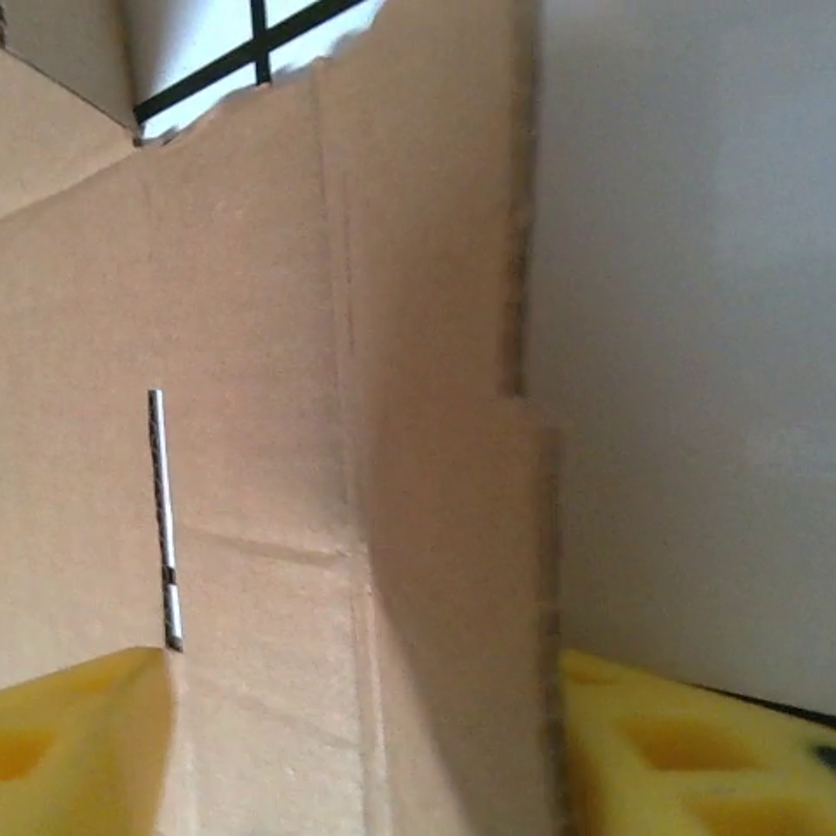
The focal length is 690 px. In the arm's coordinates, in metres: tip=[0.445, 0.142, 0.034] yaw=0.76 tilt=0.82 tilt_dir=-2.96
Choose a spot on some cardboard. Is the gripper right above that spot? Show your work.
Cardboard: pixel (302, 269)
Where the gripper would land: (404, 644)
Error right in the picture ≈ -0.018 m
Error up in the picture ≈ 0.059 m
Picture right, in the arm's axes = (cos(yaw), sin(yaw)) = (cos(0.76), sin(0.76)) = (0.725, 0.689)
Picture up, in the arm's axes = (-sin(yaw), cos(yaw)) = (-0.689, 0.725)
Move = error right * picture right + error up * picture up = -0.018 * (0.725, 0.689) + 0.059 * (-0.689, 0.725) = (-0.054, 0.030) m
New position = tip + move = (0.445, 0.142) + (-0.054, 0.030) = (0.391, 0.172) m
Distance to move = sqrt((-0.054)^2 + 0.030^2) = 0.062 m
Lined up (within 0.02 m)? 0.062 >= 0.02, so no
